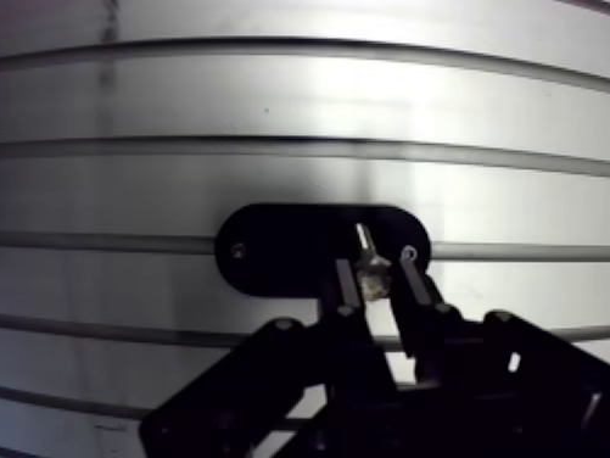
Input: does the bolt at column 370, row 258 sit closer to the lens than the spot at pixel column 588, row 233 does
(yes/no)
Output: Yes.
Input: Distance of the bolt at column 370, row 258 relative to the spot at pixel column 217, row 89? Answer in a sentence.
Output: Between the spot at pixel column 217, row 89 and the bolt at column 370, row 258, the distance is 11.1 cm.
Input: Estimate how far from the lens the spot at pixel column 261, row 111 is. Answer in a sentence.
Output: In this image, the depth of the spot at pixel column 261, row 111 is roughly 22.0 cm.
Input: Say the depth of the spot at pixel column 217, row 89. Answer in a sentence.
Output: The image puts the spot at pixel column 217, row 89 at a depth of 21.8 cm.
